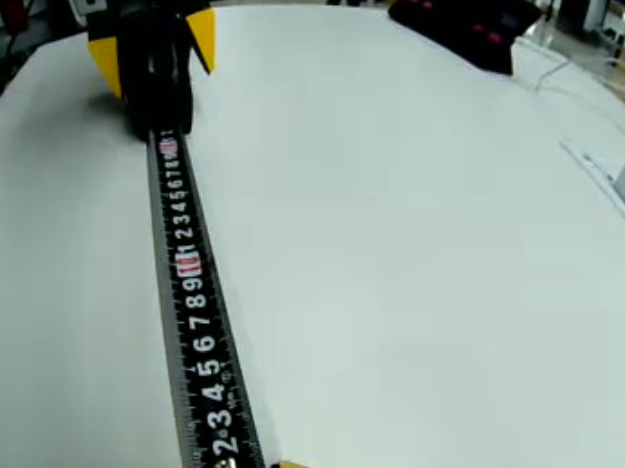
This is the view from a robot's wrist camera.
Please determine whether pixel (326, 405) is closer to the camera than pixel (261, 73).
Yes.
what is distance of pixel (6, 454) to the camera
3.9 inches.
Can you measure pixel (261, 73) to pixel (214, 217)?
7.3 inches.
